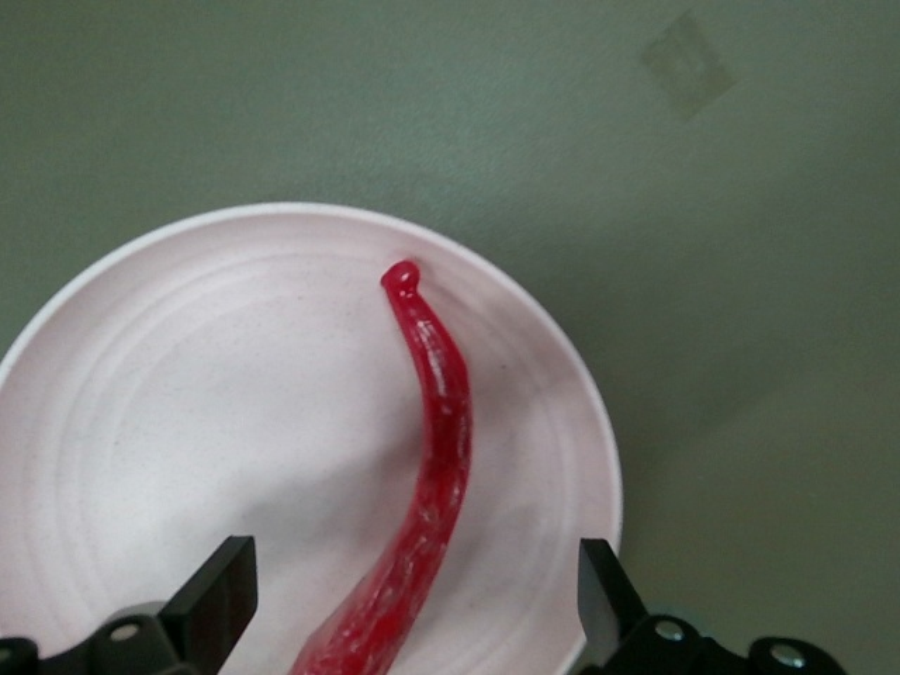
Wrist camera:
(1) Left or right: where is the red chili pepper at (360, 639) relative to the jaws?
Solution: Left
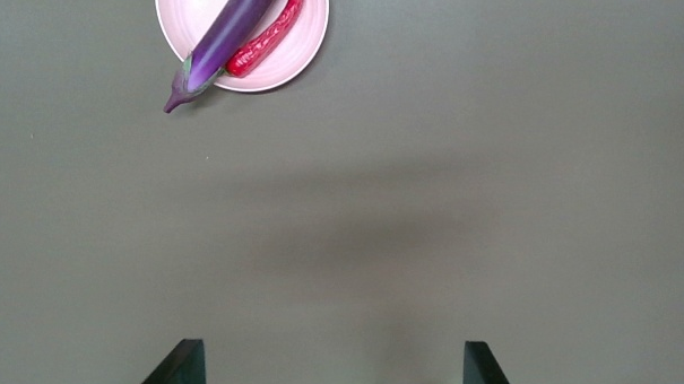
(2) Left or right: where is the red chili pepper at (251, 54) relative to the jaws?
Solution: Left
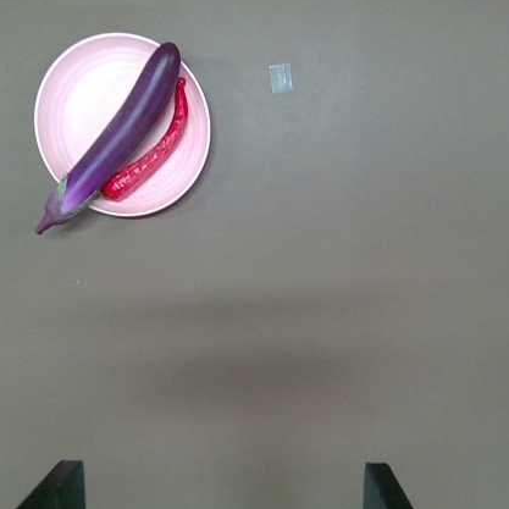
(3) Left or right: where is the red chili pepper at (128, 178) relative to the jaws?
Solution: Left
